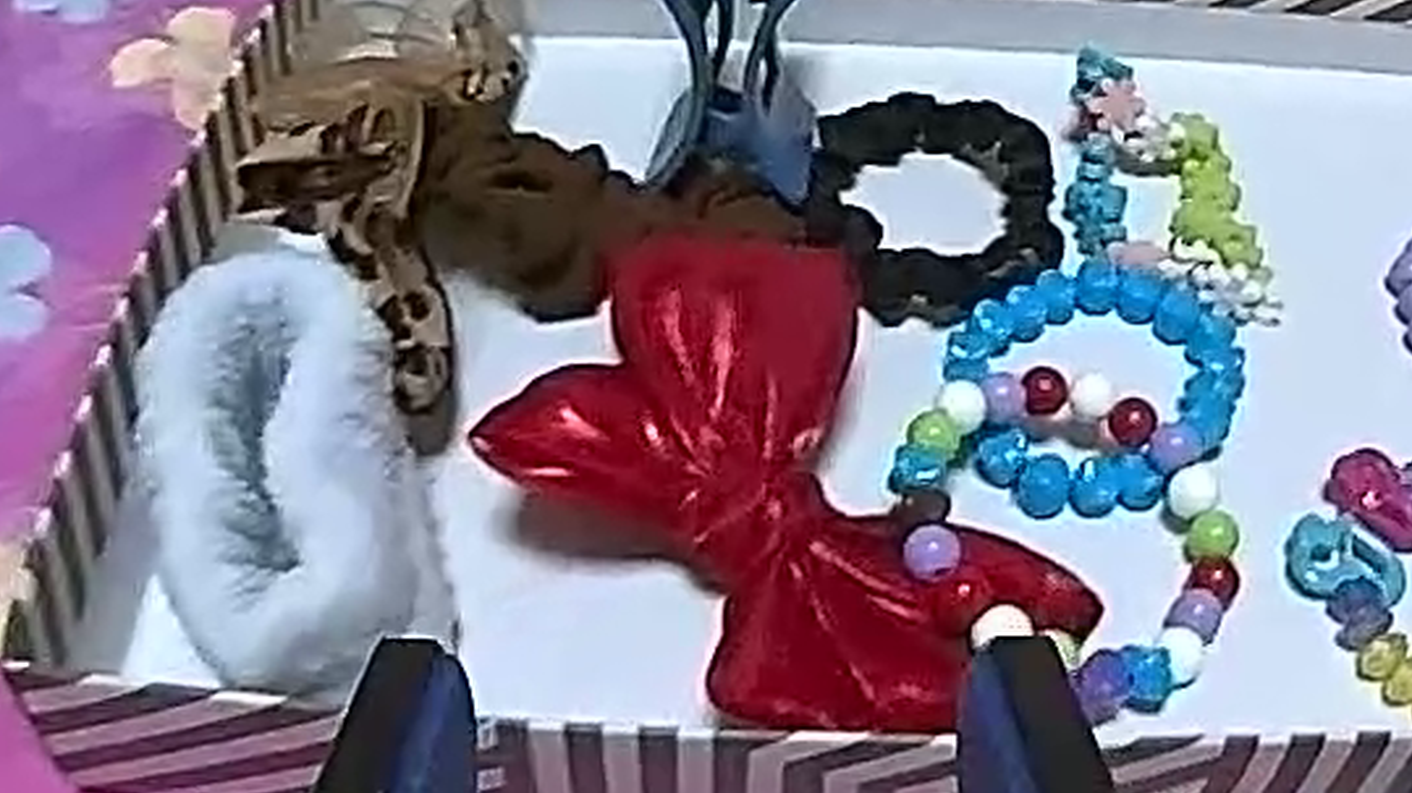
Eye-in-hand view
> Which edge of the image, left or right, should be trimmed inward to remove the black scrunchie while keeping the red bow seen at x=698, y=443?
right
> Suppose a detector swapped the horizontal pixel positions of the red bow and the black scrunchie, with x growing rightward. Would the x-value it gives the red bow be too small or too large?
too large
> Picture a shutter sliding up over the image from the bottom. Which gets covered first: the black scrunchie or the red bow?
the red bow
